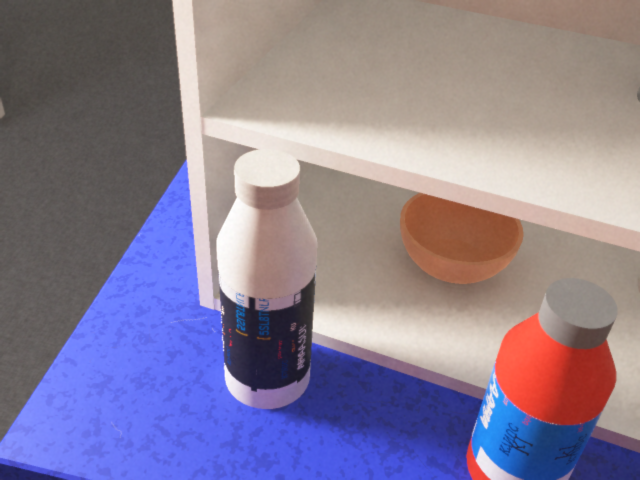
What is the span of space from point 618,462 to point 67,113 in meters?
1.957

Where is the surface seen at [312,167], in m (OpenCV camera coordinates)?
(-0.006, -0.058, 0.575)

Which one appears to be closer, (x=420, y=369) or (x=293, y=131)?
(x=293, y=131)

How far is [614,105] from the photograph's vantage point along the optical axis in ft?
1.318

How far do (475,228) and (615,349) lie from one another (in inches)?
4.83

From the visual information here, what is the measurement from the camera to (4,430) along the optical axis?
126.7cm

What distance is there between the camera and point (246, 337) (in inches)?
14.67

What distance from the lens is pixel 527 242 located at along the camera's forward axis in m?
0.516

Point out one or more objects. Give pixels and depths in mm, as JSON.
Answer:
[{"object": "bowl", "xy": [458, 239], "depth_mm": 509}]

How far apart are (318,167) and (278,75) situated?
0.170 m

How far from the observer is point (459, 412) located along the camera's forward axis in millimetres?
414

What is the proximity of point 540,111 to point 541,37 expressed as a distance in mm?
97

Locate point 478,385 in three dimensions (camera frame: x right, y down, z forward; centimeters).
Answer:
(9.2, 8.4, 41.6)

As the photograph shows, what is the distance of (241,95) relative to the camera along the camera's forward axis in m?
0.391

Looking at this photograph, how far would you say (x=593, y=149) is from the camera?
1.202 ft

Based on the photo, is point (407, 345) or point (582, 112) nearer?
point (582, 112)

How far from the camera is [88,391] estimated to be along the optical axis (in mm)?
413

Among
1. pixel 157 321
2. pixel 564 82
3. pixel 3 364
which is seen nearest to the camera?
pixel 564 82
